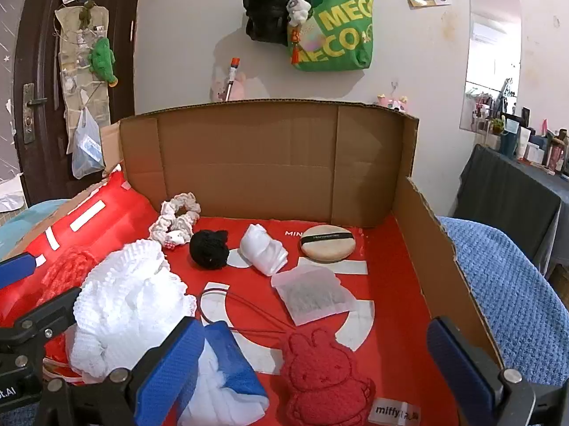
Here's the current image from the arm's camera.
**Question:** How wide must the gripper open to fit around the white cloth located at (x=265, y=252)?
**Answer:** 29 millimetres

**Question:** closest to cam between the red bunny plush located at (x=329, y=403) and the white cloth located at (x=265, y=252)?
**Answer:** the red bunny plush

